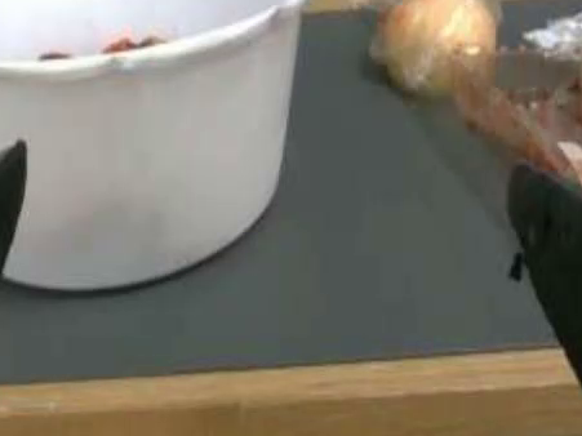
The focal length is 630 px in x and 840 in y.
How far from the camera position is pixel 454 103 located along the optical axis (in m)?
0.434

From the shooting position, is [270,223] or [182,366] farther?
[270,223]

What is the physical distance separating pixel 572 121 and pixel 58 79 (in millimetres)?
323

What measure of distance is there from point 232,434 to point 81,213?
3.66 inches

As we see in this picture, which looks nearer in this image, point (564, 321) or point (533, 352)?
point (564, 321)

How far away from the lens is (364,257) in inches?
12.40

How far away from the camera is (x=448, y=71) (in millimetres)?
432

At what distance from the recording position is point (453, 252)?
31.8cm

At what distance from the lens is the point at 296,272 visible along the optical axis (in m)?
0.306

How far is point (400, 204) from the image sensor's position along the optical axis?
0.350 m

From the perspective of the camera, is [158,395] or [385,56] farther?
[385,56]

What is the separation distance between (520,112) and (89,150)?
228 millimetres

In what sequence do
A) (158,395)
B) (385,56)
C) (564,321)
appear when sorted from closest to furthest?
(564,321), (158,395), (385,56)

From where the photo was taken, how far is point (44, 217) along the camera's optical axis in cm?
25.9

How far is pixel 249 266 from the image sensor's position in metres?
0.308

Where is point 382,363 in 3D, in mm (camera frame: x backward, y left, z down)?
(-264, -36, 44)

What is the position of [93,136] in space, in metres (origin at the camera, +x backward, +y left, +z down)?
(-0.242, 0.078, -0.024)

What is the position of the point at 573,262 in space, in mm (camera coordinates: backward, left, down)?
(-109, -46, 5)

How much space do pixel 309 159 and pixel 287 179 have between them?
25 mm

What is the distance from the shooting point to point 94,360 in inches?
10.15

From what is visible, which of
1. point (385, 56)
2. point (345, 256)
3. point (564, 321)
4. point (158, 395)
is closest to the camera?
point (564, 321)

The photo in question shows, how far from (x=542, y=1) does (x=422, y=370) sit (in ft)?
1.535
